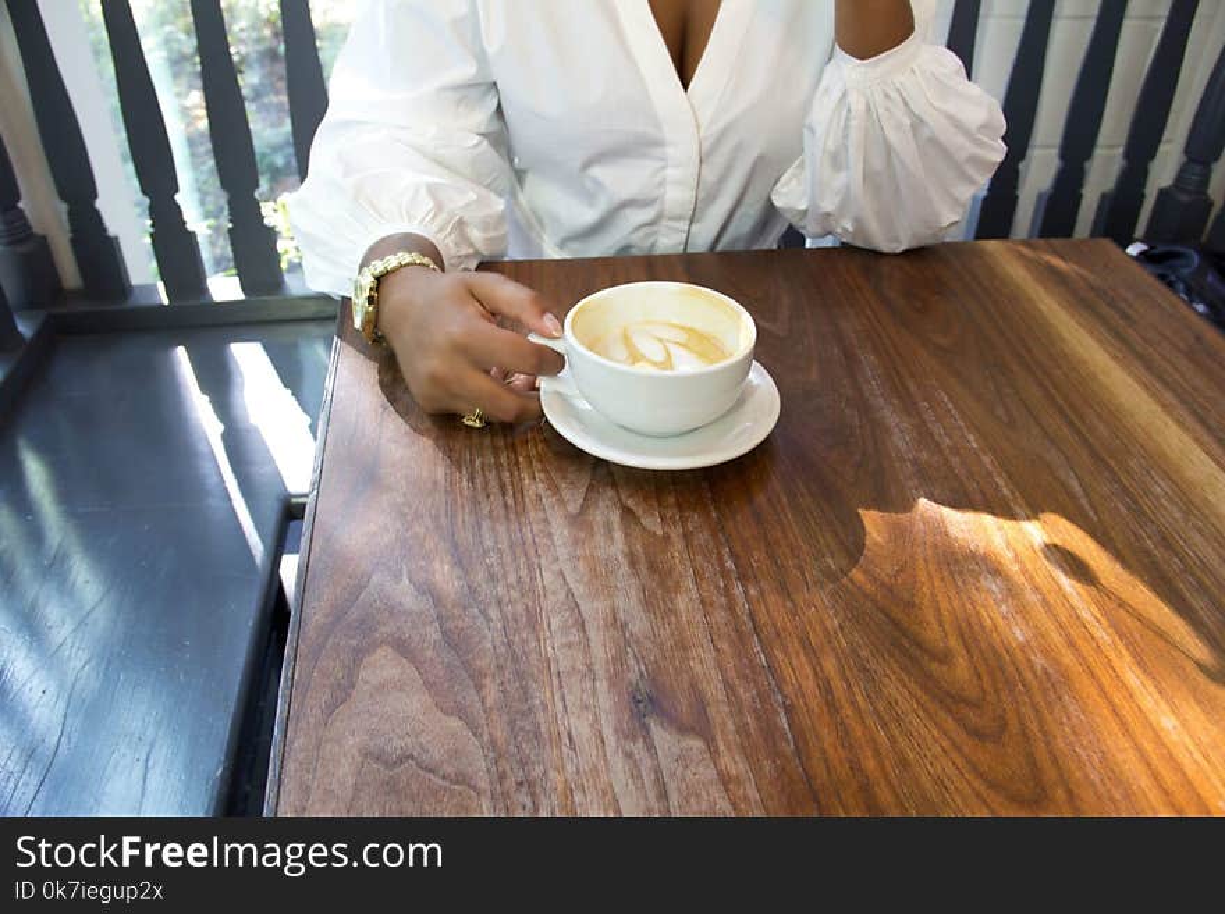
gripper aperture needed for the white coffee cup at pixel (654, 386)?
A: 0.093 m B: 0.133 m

A

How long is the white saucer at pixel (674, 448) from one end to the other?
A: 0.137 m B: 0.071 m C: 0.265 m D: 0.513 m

A

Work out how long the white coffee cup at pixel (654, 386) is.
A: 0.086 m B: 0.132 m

B

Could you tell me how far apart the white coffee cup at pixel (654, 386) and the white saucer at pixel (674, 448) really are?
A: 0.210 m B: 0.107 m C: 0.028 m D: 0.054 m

D

